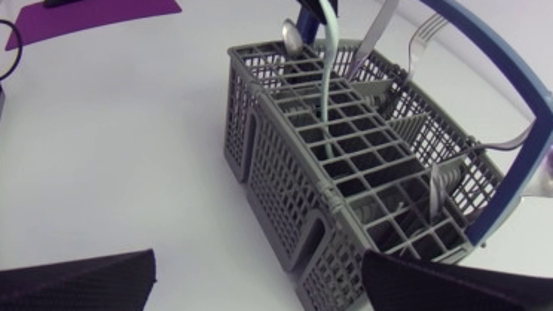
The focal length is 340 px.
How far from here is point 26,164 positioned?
29.1 cm

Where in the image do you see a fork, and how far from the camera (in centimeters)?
(425, 34), 26.3 centimeters

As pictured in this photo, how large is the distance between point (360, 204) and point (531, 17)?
2.174 feet

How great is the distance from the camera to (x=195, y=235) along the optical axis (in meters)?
0.276

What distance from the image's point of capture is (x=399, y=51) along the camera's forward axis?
2.059 feet

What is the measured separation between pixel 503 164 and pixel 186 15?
602 millimetres

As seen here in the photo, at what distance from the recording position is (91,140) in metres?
0.330

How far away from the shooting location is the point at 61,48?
46.0cm

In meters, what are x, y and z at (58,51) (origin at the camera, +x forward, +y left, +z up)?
(0.451, 0.353, 0.176)

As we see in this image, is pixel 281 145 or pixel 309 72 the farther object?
pixel 309 72

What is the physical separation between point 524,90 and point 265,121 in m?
0.163

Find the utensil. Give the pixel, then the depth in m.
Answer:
(332, 37), 0.169 m

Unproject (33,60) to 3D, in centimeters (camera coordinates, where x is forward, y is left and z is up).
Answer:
(42.8, 38.9, 16.0)

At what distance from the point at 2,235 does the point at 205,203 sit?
204 millimetres

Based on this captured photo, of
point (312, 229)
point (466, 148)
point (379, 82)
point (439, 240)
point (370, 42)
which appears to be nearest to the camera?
point (439, 240)

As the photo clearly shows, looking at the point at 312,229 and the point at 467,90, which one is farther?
the point at 467,90

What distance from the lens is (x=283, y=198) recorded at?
237mm

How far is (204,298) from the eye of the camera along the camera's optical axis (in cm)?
23.9

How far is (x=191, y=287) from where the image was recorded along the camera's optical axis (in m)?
0.243
